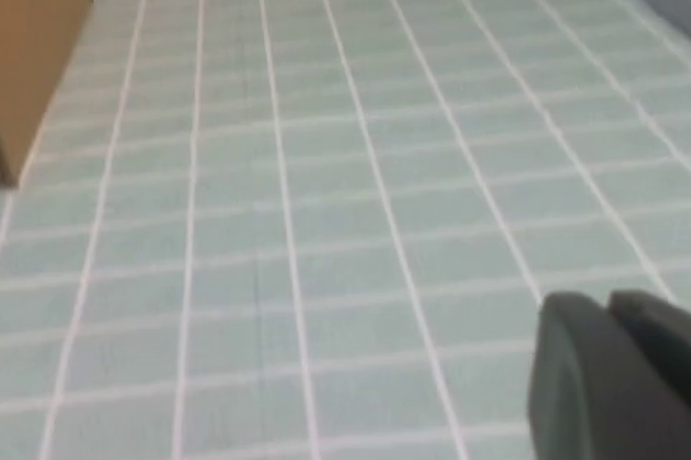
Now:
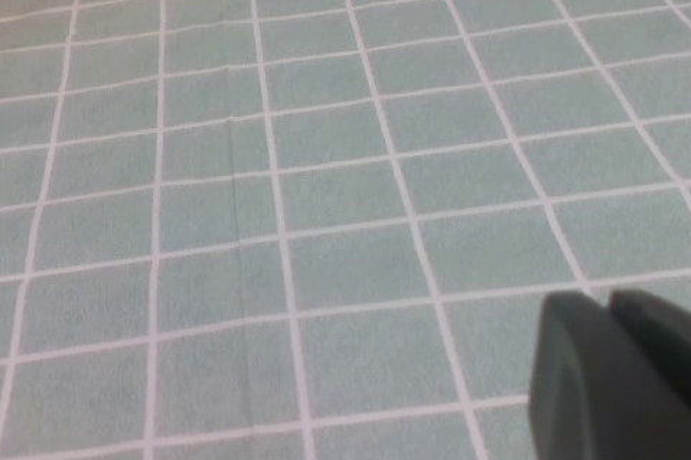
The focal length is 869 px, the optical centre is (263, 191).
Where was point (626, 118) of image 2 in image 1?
[638, 263]
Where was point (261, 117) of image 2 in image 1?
[285, 253]
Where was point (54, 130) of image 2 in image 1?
[87, 262]
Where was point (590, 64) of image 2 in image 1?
[602, 210]
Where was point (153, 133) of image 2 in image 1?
[182, 267]
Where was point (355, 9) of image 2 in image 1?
[375, 153]
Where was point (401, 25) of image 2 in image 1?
[419, 169]
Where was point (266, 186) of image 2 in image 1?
[289, 321]
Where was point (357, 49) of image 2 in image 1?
[377, 191]
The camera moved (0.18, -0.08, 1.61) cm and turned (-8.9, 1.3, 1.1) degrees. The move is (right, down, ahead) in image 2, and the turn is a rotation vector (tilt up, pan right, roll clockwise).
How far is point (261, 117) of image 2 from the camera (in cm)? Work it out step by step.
Same point in image 1: (285, 253)
Lens distortion: small
Corrected for the turn = (285, 253) rotated by (8.9, -1.3, -1.1) degrees = (265, 117)
Shift in x = 265 − 261 = 4 px, too small to triangulate
Depth ≈ 37.6 cm
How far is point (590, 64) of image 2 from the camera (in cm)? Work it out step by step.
Same point in image 1: (602, 210)
Lens distortion: small
Corrected for the turn = (602, 210) rotated by (8.9, -1.3, -1.1) degrees = (581, 68)
Shift in x = 581 − 590 = -9 px, too small to triangulate
Depth ≈ 37.8 cm
